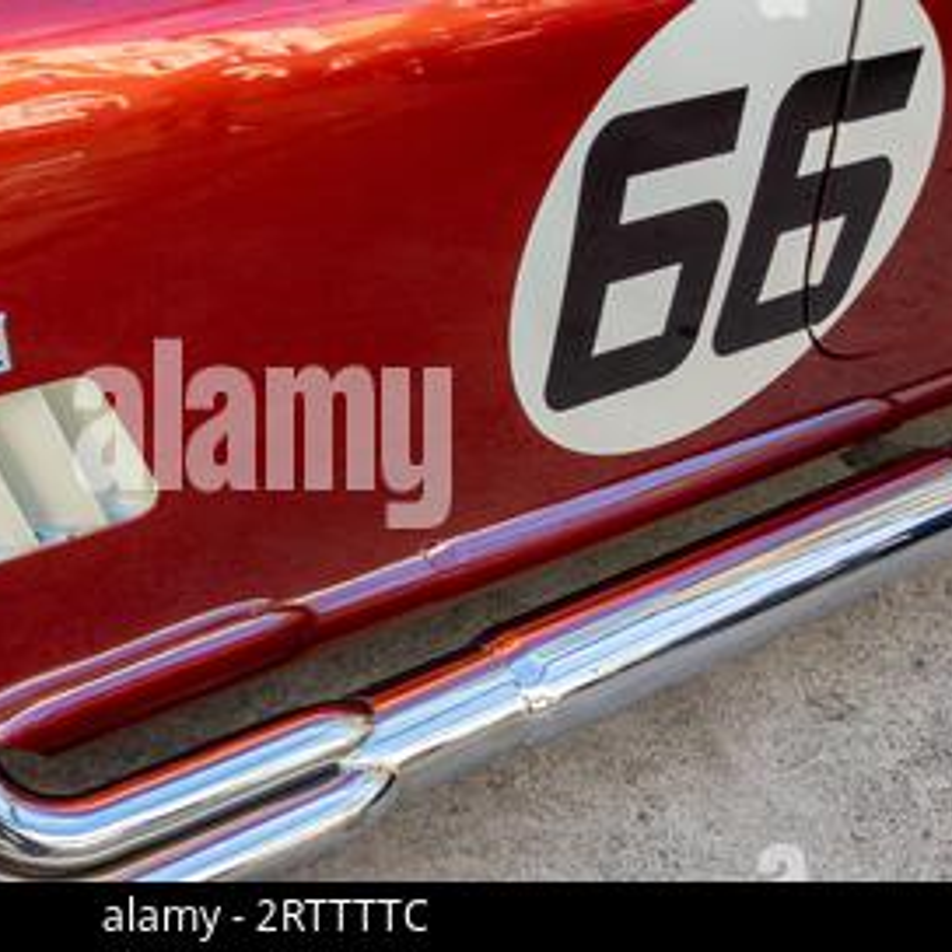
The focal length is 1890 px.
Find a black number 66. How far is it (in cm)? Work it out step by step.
Pixel: (712, 225)
Edges: (547, 376), (922, 54)
Size in pixels = √((922 − 547)² + (376 − 54)²) = 494 px
True size ≈ 38.3 cm
Depth = focal length × true size / size in pixels = 1890 × 38.3 / 494 = 146.5 cm
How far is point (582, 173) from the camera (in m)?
1.381
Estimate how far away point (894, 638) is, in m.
1.918
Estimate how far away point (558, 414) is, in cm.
150.9
